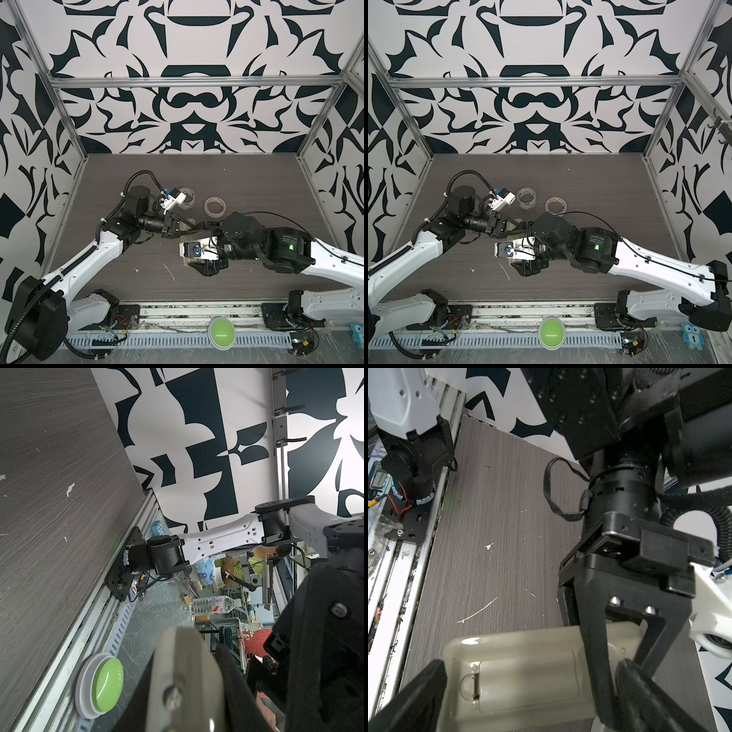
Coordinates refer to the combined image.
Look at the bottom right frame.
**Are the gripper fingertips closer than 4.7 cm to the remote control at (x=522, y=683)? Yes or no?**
yes

